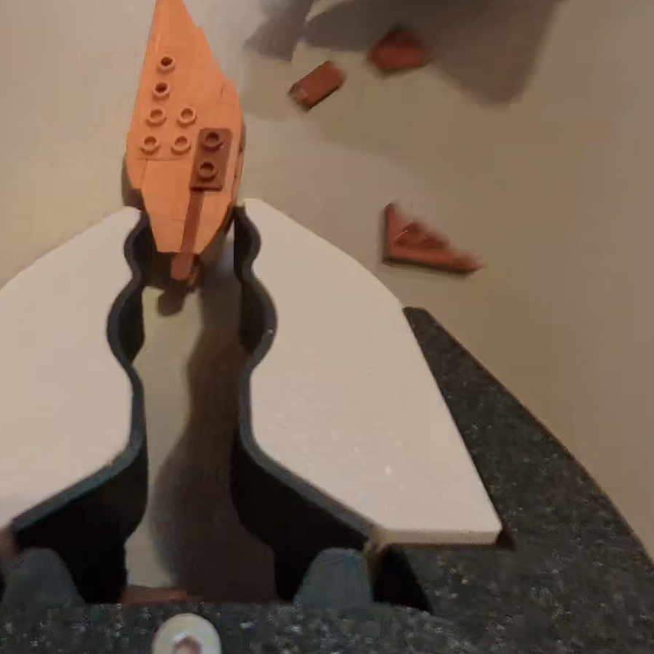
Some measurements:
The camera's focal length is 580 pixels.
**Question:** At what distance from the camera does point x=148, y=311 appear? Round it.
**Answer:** 14 cm

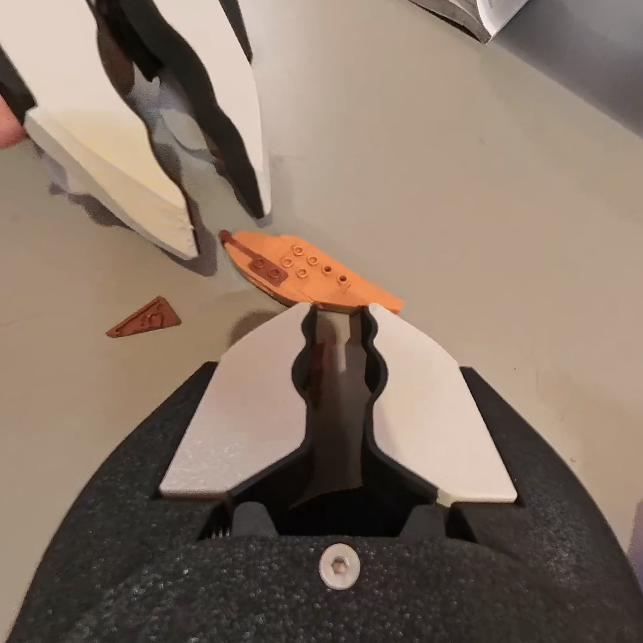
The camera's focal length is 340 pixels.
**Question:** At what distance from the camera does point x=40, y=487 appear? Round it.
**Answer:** 14 cm

